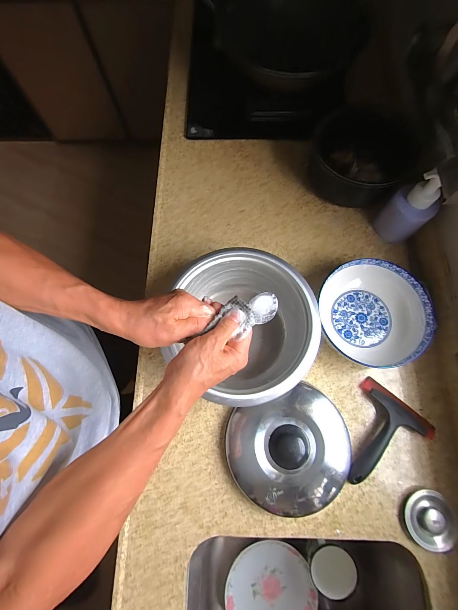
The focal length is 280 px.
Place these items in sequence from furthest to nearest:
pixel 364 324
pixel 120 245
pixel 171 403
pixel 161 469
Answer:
pixel 120 245 → pixel 364 324 → pixel 161 469 → pixel 171 403

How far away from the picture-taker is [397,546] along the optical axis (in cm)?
47.6

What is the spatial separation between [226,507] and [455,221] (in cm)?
68.1

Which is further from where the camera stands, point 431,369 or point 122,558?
point 431,369

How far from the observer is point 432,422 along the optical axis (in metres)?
0.509

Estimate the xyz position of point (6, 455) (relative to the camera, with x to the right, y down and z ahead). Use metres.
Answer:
(-0.207, 0.140, 0.260)

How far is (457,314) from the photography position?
516mm

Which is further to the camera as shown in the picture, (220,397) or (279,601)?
(279,601)

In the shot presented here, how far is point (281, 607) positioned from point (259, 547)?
0.375 ft

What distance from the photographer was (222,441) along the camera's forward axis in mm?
505

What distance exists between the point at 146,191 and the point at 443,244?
1.493m

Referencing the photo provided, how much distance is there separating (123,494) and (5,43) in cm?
178.3

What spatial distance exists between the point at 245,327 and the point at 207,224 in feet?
1.180

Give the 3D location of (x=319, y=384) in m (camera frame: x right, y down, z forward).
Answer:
(0.171, 0.151, 0.531)

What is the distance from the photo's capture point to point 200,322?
349 mm

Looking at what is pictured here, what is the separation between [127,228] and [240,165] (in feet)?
3.687

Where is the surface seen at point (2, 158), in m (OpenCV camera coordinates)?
(-1.344, -0.867, 1.660)

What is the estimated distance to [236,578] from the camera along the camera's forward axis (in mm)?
603

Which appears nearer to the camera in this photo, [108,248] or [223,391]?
[223,391]

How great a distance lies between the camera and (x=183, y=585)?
0.443m

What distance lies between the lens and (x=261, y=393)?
0.419 meters

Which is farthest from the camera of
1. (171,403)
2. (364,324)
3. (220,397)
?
(364,324)

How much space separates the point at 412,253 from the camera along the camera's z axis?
59.4 centimetres
